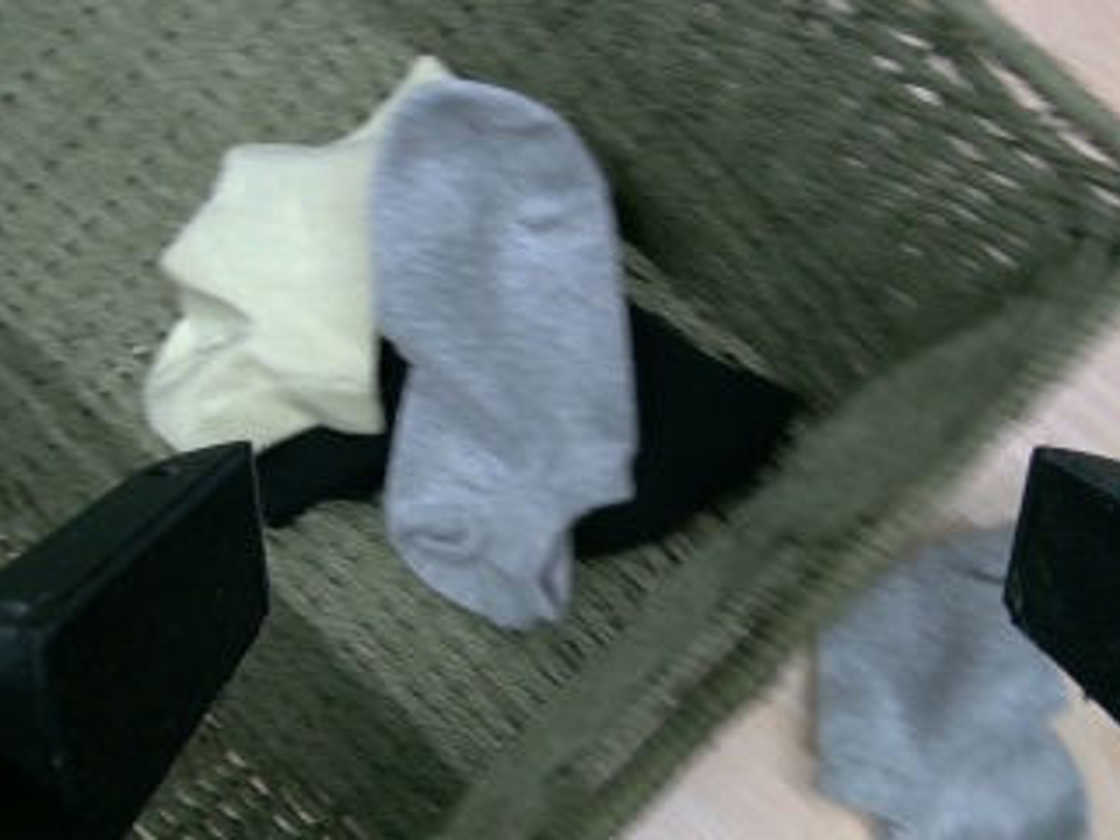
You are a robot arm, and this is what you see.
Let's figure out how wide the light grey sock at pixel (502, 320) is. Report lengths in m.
0.060 m.
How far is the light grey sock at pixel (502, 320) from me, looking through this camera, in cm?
20.9 cm.
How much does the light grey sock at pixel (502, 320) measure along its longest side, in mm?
149 mm.
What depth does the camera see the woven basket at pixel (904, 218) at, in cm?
20.4 cm.
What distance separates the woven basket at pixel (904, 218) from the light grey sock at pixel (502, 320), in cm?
11.2 cm.
